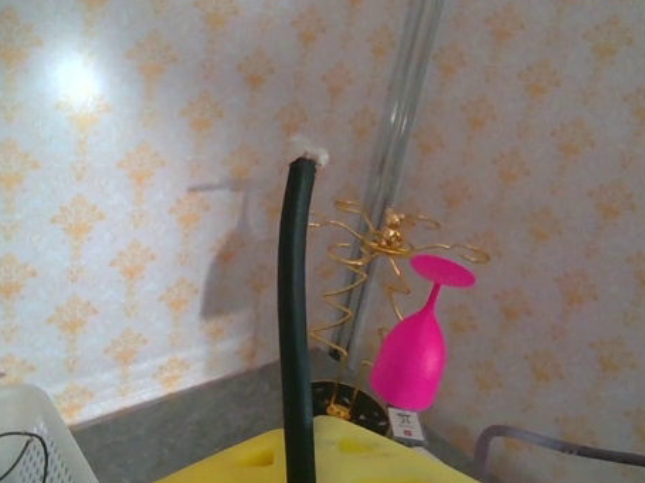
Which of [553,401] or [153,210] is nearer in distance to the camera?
[153,210]

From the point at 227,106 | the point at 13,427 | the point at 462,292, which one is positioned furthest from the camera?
the point at 462,292

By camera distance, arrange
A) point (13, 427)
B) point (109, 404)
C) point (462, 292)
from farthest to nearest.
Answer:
point (462, 292)
point (109, 404)
point (13, 427)

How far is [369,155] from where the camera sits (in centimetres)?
90.6

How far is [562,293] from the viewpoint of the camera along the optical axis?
0.755 m

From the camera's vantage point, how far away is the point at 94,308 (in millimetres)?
670

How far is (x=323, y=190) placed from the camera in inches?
34.17

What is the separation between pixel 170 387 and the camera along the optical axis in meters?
0.805

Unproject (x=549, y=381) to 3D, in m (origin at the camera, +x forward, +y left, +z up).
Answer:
(0.778, -0.315, -0.195)

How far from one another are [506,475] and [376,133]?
1.843ft

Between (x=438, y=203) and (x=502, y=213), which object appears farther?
(x=438, y=203)

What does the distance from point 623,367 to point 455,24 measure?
0.523 meters

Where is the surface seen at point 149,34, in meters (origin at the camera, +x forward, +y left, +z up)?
(0.587, 0.184, 0.220)

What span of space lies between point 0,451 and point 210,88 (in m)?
0.471

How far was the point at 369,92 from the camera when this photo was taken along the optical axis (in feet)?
2.795

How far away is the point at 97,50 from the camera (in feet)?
1.825

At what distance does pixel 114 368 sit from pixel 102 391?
0.034 m

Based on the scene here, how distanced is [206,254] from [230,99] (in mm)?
210

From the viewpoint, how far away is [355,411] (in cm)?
82.2

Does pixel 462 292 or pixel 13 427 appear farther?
pixel 462 292

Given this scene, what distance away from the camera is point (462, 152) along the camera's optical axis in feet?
2.739

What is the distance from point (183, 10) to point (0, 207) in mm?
282

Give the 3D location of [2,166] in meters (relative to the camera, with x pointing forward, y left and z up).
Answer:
(0.537, 0.315, 0.074)
